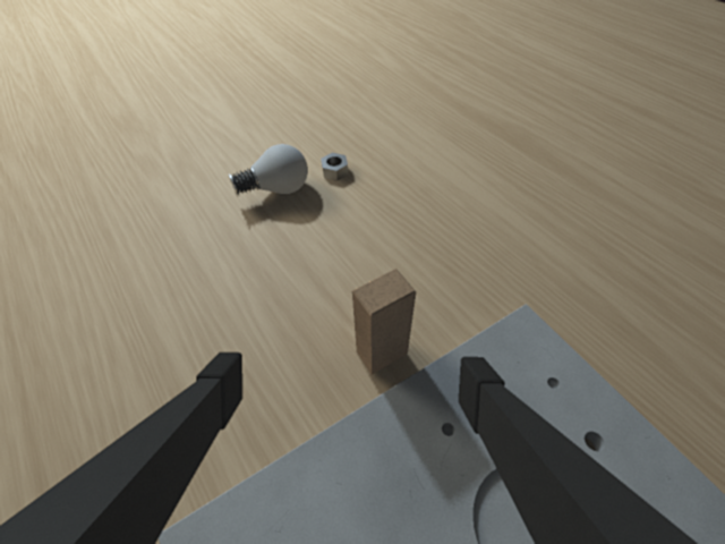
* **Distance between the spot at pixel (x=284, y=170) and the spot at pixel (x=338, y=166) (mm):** 46
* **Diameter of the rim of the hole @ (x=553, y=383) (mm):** 6
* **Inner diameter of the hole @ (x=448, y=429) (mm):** 6
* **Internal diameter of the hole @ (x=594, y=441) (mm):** 9
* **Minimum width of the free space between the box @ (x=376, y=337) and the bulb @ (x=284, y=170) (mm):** 127
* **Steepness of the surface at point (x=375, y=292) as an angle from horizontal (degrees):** 0
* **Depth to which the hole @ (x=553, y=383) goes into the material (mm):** 3
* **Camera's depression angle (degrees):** 53
